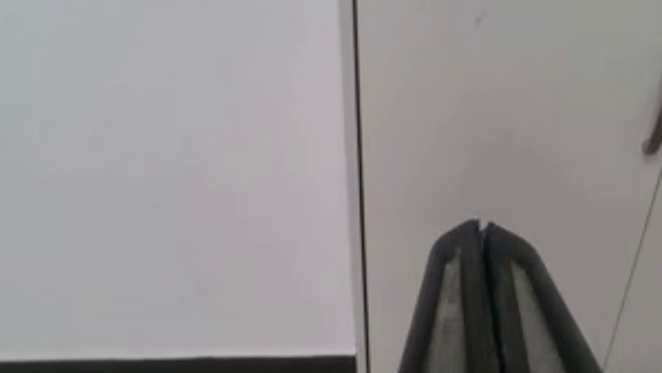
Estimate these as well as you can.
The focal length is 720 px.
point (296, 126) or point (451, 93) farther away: Point (296, 126).
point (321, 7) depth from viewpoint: 0.77 metres.
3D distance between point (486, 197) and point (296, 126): 0.34 metres.
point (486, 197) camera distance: 0.56 metres.
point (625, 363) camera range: 0.68 metres.
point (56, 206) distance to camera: 0.93 metres.
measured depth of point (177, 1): 0.78 metres.
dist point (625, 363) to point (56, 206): 0.69 metres.
